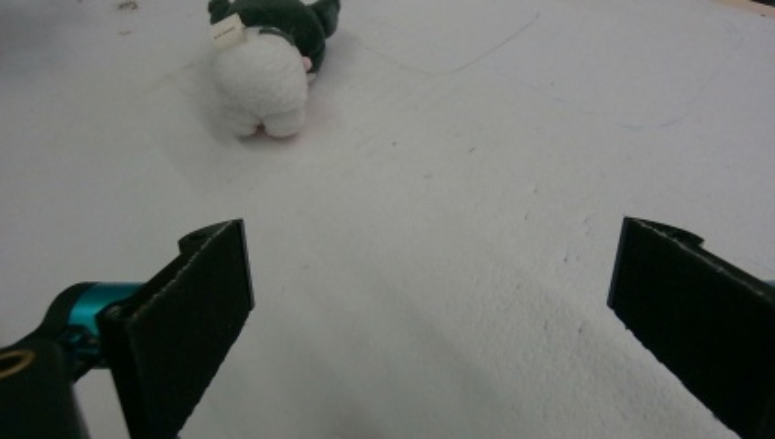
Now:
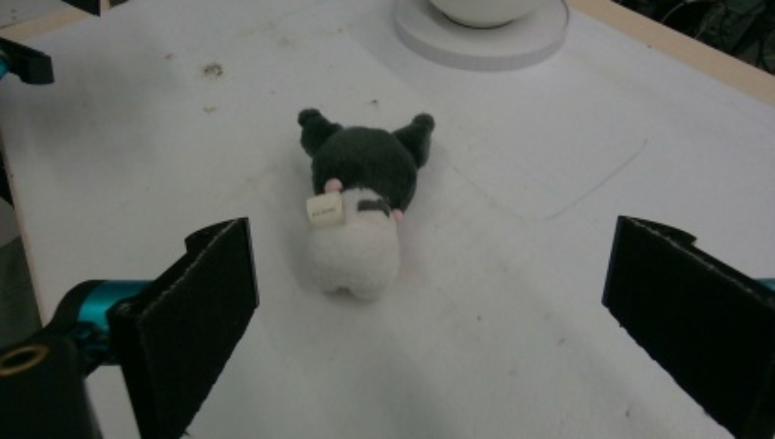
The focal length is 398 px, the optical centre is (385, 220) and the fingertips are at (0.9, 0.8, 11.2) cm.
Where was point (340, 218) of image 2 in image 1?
[241, 36]
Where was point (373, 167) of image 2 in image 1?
[276, 12]
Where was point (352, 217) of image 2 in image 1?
[254, 38]
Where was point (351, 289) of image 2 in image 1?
[265, 125]
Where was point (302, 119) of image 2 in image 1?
[210, 7]
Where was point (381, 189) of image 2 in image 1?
[285, 29]
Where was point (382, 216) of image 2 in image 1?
[286, 43]
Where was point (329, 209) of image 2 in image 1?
[230, 28]
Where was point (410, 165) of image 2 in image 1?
[315, 22]
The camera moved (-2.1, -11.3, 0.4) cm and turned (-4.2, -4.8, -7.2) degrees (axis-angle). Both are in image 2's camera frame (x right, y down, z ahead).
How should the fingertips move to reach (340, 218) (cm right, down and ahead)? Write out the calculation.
Same point in image 1: (241, 36)
Lens distortion: small
Without the rotation = (241, 36) rotated by (4.2, 4.8, 7.2) degrees = (299, -11)
Parallax in y = -11 - 218 = -229 px
Pixels from centre = -11 - 220 = -231 px
Depth = (focal length × move down - pixels from centre × move ahead) / parallax = (398 × (-11.3) - (-231) × 0.4) / (-229) = (-4497.4 - (-92.4)) / (-229) = -4405 / (-229) = 19.2 cm
Right of the camera = (x - centre x) × depth / focal length = (340 - 385) × 19.2 / 398 = -2.2 cm
Down from the camera = (y - centre y) × depth / focal length = (218 - 220) × 19.2 / 398 = -0.1 cm
Offset = (right, down, depth) - fingertips = (-2.2, -0.1, 19.2) - (0.9, 0.8, 11.2) = (-3.1, -0.9, 8.0) cm
If I closed now, would that point be between the fingertips? no
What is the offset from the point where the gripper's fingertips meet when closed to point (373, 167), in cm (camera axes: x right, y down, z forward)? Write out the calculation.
Same point in image 1: (276, 12)
Lens distortion: small
Without the rotation = (276, 12) rotated by (4.2, 4.8, 7.2) degrees = (336, -33)
Parallax in y = -33 - 167 = -200 px
Pixels from centre = -33 - 220 = -253 px
Depth = (focal length × move down - pixels from centre × move ahead) / parallax = (398 × (-11.3) - (-253) × 0.4) / (-200) = (-4497.4 - (-101.2)) / (-200) = -4396.2 / (-200) = 22.0 cm
Right of the camera = (x - centre x) × depth / focal length = (373 - 385) × 22.0 / 398 = -0.7 cm
Down from the camera = (y - centre y) × depth / focal length = (167 - 220) × 22.0 / 398 = -2.9 cm
Offset = (right, down, depth) - fingertips = (-0.7, -2.9, 22.0) - (0.9, 0.8, 11.2) = (-1.6, -3.7, 10.8) cm
If I closed now, would that point be between the fingertips? no
